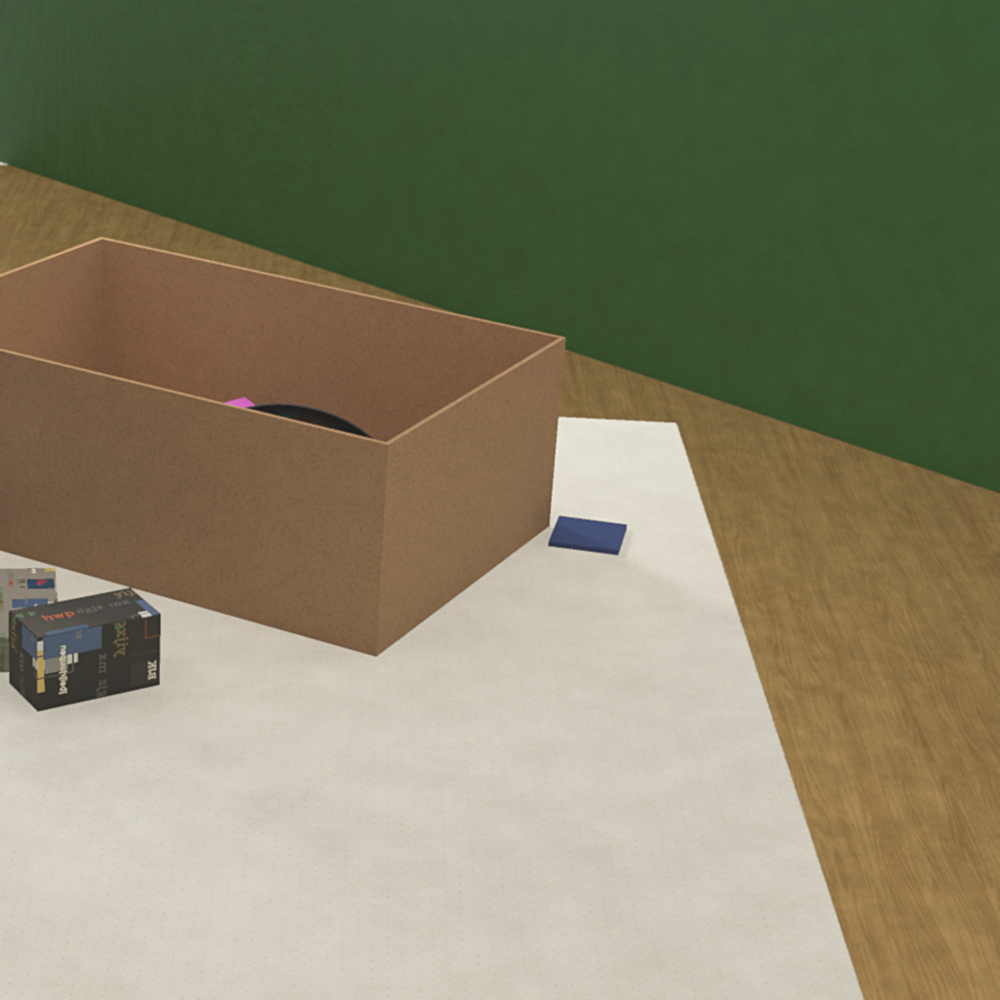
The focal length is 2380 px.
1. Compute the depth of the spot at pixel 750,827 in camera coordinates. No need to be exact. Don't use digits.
two hundred four centimetres
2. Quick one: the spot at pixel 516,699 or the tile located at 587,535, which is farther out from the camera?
the tile located at 587,535
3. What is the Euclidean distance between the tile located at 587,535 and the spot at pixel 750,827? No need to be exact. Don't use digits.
sixty-two centimetres
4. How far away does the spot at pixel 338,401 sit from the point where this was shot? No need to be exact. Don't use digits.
two hundred seventy-one centimetres
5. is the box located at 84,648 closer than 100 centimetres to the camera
no
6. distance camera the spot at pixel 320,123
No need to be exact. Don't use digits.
six hundred eighteen centimetres
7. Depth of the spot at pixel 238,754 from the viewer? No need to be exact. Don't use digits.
two hundred ten centimetres
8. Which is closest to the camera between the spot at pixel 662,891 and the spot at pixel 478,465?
the spot at pixel 662,891
